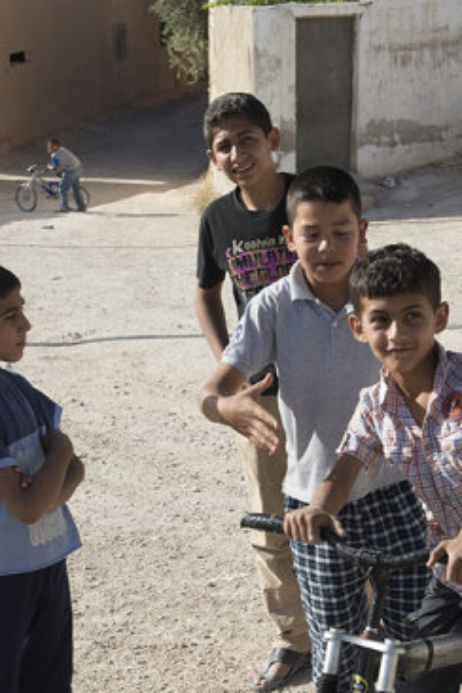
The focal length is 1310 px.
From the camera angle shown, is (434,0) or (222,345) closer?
(222,345)

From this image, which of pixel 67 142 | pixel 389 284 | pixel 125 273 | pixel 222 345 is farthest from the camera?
pixel 67 142

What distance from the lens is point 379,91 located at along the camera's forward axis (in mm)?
16924

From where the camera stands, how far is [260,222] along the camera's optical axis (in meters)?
4.14

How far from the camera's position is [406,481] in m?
3.51

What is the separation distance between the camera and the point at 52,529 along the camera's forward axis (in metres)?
3.44

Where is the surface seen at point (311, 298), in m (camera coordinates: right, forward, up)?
(0.21, 3.52, 0.13)

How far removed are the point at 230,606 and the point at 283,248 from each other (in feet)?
5.54

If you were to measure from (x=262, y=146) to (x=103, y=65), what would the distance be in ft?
106

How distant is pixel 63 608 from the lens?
141 inches

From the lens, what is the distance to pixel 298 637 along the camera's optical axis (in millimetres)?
4491

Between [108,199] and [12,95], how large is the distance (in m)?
8.35

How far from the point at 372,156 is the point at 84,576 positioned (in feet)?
40.6

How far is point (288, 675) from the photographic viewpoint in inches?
177

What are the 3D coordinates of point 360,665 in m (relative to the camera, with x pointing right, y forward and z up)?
(0.28, 2.79, -0.69)

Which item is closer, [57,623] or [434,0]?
[57,623]

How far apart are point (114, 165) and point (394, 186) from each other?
1252 centimetres

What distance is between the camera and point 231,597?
5.23 m

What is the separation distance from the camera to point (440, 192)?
1677 centimetres

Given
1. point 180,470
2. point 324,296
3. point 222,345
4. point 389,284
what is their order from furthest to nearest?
point 180,470, point 222,345, point 324,296, point 389,284

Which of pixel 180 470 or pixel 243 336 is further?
pixel 180 470

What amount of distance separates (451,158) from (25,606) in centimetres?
1508

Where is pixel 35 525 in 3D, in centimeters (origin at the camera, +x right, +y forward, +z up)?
(-51, 340, -47)
